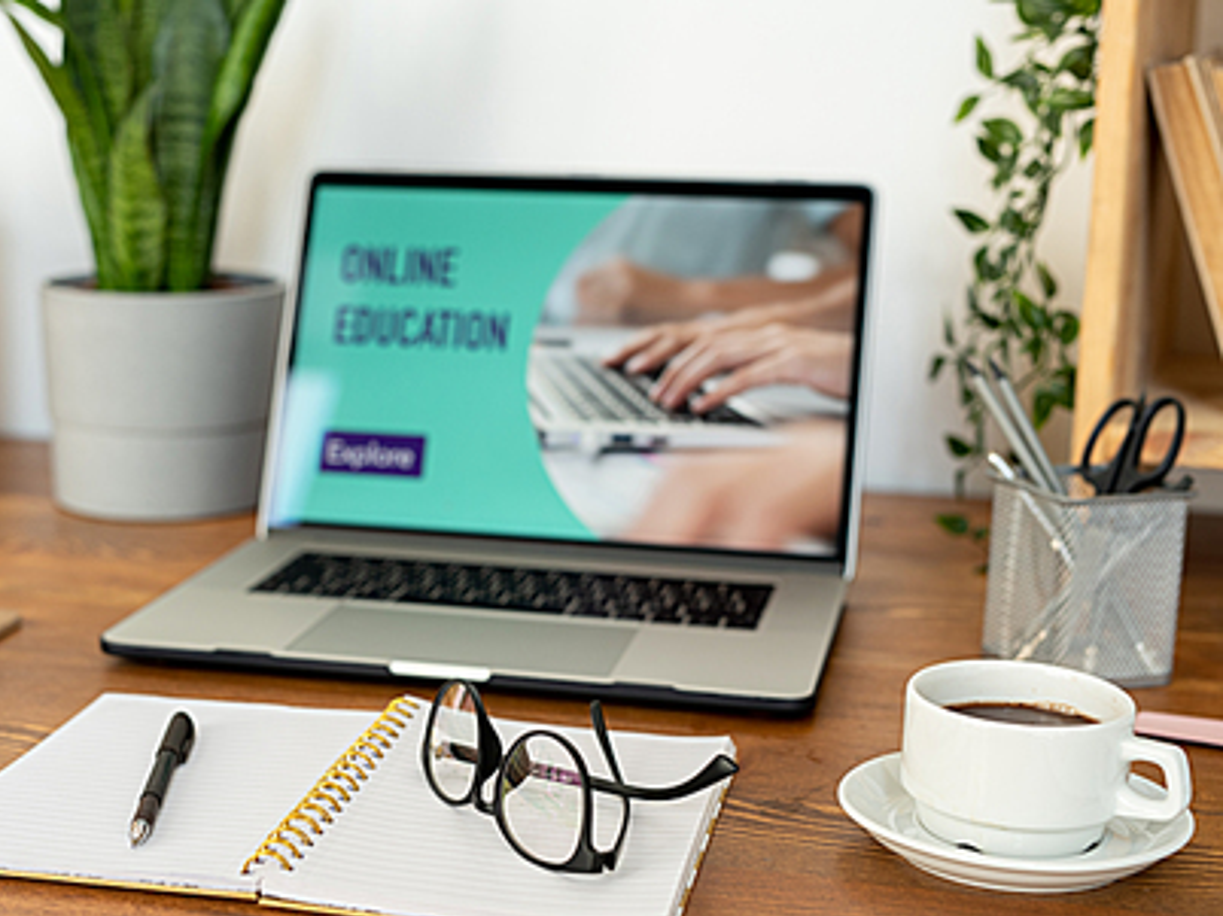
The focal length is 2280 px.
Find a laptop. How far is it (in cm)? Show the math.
Location: (518, 497)
Endpoints: (104, 637), (859, 357)
Size in the image = sqrt((859 - 104)**2 + (637 - 357)**2) = 805 px
Actual size ~ 45.8 cm
Depth = focal length * actual size / size in the image = 2280 * 45.8 / 805 = 129.7 cm
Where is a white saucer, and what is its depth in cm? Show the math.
Location: (1002, 871)
Endpoints: (844, 807), (1178, 850)
Size in the image = sqrt((1178 - 844)**2 + (850 - 807)**2) = 337 px
Actual size ~ 13.4 cm
Depth = focal length * actual size / size in the image = 2280 * 13.4 / 337 = 90.7 cm
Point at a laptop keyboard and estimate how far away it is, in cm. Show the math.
Location: (521, 591)
Endpoints: (266, 579), (765, 604)
Size in the image = sqrt((765 - 266)**2 + (604 - 579)**2) = 500 px
Actual size ~ 26.6 cm
Depth = focal length * actual size / size in the image = 2280 * 26.6 / 500 = 121.3 cm
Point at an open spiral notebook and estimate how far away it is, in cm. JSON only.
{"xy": [354, 841], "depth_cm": 92.7}
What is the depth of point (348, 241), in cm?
137.3
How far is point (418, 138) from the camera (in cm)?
159.6
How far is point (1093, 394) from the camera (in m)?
1.185
